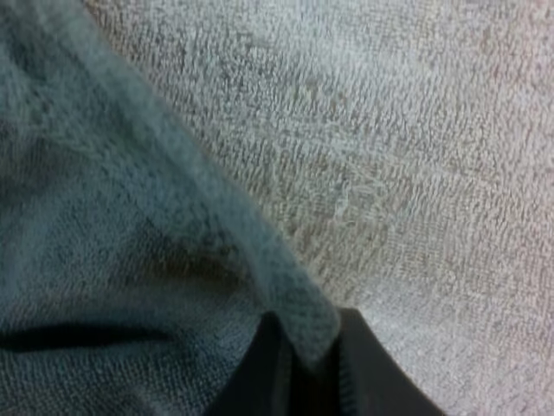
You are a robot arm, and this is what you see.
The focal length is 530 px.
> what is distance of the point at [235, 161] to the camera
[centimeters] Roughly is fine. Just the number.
21
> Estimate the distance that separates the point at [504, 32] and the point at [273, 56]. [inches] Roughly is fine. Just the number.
3
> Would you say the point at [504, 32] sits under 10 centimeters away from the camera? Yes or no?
No.
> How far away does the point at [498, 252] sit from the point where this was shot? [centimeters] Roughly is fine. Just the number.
21
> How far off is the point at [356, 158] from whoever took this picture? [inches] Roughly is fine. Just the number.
8
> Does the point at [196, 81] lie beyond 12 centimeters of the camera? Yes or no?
Yes.
